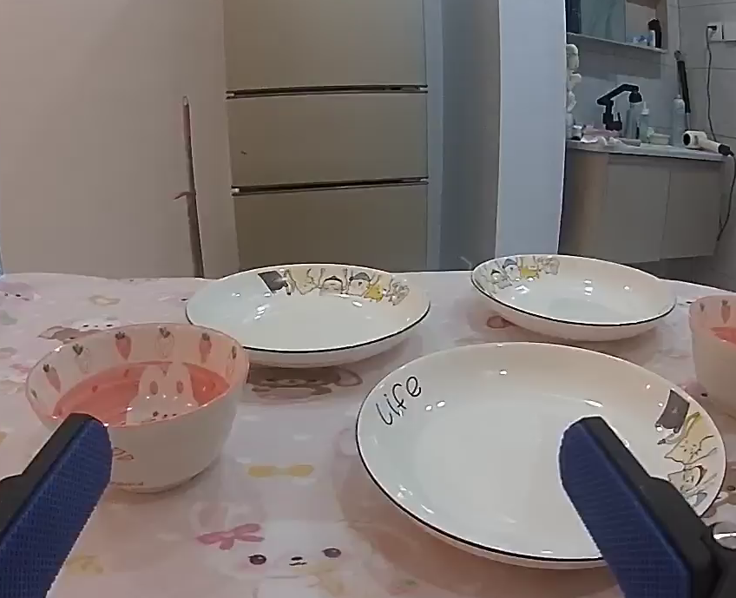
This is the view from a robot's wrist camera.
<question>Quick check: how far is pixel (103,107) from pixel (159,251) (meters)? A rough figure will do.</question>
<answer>0.5 m</answer>
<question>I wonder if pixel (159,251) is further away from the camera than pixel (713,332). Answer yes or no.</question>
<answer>yes</answer>
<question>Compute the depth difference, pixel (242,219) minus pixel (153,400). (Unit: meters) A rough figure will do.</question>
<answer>1.0 m</answer>
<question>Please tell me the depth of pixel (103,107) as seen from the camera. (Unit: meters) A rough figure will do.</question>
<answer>1.5 m</answer>
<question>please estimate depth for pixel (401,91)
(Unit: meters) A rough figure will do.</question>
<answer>1.3 m</answer>
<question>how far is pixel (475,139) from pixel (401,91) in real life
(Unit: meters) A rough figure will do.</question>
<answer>0.4 m</answer>
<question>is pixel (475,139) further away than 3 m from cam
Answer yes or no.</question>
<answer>no</answer>
